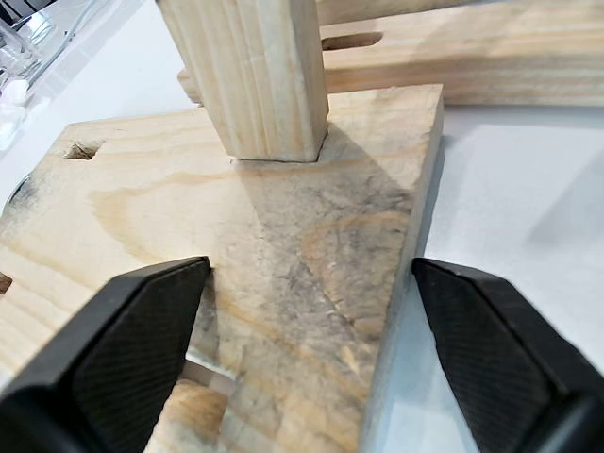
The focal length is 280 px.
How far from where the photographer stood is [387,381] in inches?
3.70

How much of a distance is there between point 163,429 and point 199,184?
9.0cm

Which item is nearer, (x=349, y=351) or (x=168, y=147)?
(x=349, y=351)

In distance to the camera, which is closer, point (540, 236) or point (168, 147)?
point (540, 236)

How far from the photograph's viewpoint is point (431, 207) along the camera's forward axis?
0.12 meters

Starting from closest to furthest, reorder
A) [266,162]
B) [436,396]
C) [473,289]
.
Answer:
1. [473,289]
2. [436,396]
3. [266,162]

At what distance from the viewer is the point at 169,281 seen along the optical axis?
7.5 centimetres

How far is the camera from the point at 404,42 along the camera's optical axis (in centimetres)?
12.8

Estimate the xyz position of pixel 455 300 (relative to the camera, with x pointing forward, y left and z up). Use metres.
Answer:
(0.072, -0.037, -0.014)

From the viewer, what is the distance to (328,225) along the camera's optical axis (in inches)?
3.64

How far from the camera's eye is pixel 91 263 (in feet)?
0.41

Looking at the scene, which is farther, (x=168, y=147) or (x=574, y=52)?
(x=168, y=147)

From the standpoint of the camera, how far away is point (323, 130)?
107mm

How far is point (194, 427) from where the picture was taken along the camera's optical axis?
0.271 ft

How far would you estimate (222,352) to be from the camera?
0.287ft

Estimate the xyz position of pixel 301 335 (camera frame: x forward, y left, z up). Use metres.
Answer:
(0.082, 0.002, -0.025)

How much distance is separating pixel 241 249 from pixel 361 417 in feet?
0.21

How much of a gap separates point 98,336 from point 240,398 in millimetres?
43

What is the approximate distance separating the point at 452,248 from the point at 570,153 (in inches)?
2.22

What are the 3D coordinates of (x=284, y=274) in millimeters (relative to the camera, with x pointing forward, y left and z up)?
(91, 8, -9)

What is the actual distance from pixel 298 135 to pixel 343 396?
8.3 cm

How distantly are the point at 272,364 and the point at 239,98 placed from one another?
0.09m

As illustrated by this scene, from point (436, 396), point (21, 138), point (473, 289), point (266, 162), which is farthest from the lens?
point (21, 138)
